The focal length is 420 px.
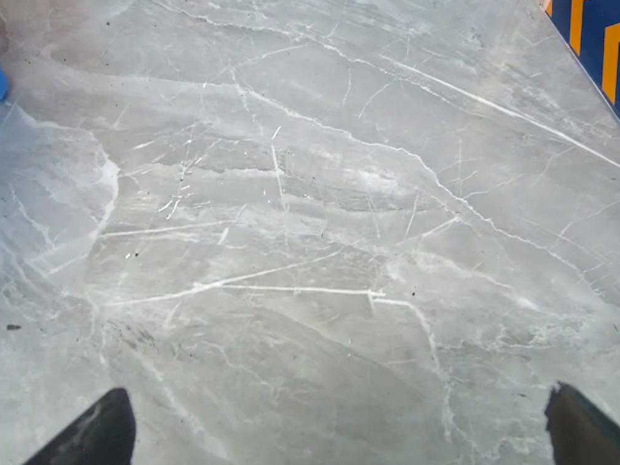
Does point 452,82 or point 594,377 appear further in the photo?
point 452,82

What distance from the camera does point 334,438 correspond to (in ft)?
0.630

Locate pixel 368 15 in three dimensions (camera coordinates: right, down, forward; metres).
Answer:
(0.057, -0.196, 0.375)

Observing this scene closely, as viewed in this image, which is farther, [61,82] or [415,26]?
[415,26]

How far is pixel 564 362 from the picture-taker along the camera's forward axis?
212 millimetres

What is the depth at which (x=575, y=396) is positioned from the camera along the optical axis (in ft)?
0.286

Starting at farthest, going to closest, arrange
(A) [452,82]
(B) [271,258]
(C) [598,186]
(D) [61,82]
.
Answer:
(A) [452,82]
(D) [61,82]
(C) [598,186]
(B) [271,258]

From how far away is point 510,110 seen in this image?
0.313 metres

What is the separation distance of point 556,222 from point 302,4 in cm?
28.5

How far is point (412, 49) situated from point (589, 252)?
209mm

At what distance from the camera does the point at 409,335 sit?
0.216 metres

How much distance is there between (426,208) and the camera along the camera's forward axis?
25.8 cm

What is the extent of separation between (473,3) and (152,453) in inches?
17.54

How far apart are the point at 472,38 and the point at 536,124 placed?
0.113 meters

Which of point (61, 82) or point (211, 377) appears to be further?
point (61, 82)

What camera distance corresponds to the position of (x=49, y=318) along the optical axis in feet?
0.699

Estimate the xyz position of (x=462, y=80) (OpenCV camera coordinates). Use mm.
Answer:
(129, -121, 330)

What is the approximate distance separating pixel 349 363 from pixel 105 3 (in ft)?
1.139

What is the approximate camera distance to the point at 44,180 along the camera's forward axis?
0.830 ft

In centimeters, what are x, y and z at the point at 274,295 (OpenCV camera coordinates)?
(-1.7, 2.9, 22.4)

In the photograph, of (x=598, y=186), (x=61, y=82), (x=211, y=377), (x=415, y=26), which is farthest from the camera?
(x=415, y=26)

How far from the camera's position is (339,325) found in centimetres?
21.7

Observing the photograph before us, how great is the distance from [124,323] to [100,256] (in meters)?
0.040
